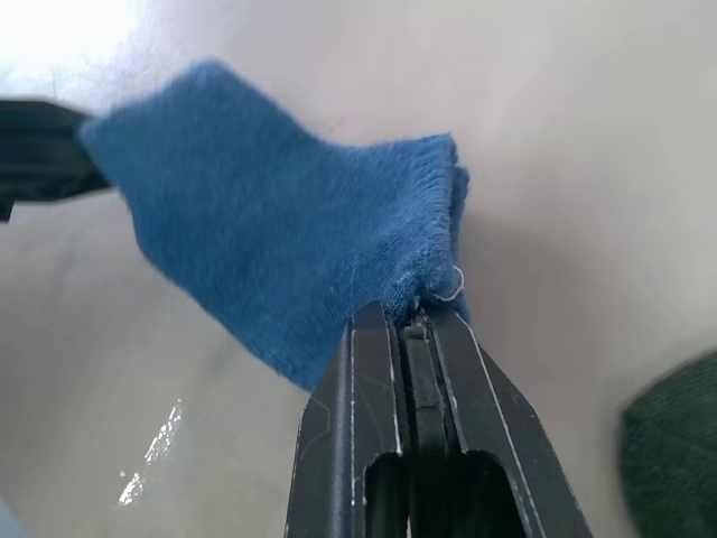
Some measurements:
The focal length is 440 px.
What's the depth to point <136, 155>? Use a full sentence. The z-distance from the camera to point <136, 155> is 5.7 in.
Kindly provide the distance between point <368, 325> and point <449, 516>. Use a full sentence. Point <449, 516> lies at a distance from point <368, 325> of about 1.2 in.
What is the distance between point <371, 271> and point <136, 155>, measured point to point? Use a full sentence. The real-world distance between point <371, 271> and point <136, 155> is approximately 3.6 in.
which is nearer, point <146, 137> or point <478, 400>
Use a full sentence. Checking point <146, 137> against point <478, 400>, the one with less depth is point <478, 400>.
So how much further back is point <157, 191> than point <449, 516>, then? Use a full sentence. From the viewpoint, point <157, 191> is farther than point <449, 516> by approximately 3.3 in.
